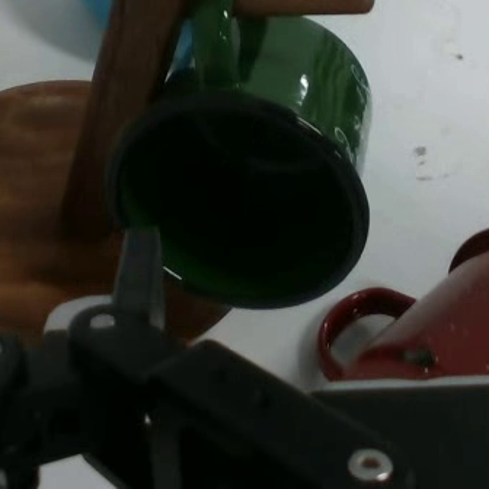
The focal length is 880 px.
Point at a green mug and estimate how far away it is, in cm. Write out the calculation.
Position in the image: (240, 162)
Opposite edges: (191, 290), (326, 31)
Size in the image = sqrt((326 - 191)**2 + (290 - 31)**2) = 292 px
Actual size ~ 10.7 cm
Distance = focal length * actual size / size in the image = 880 * 10.7 / 292 = 32.2 cm
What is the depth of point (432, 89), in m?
0.525
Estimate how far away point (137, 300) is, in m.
0.143
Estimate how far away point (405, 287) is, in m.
0.416
